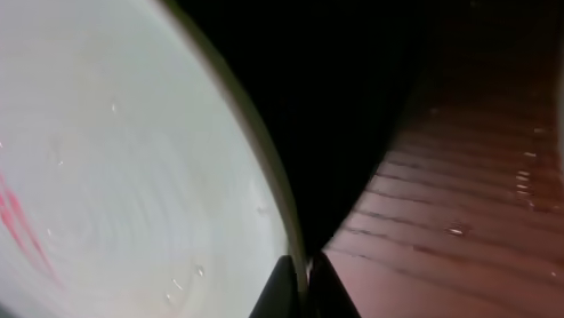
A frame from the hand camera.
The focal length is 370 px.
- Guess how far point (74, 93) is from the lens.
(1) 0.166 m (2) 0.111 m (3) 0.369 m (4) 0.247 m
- 2
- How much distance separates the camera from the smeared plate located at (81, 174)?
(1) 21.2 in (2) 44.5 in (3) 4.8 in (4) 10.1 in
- 3
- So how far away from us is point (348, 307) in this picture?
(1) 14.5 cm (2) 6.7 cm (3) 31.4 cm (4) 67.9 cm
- 2
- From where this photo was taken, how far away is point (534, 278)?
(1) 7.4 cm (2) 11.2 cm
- 2
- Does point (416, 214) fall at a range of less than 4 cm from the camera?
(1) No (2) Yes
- 1
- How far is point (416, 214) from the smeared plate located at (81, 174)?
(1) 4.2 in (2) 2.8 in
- 1
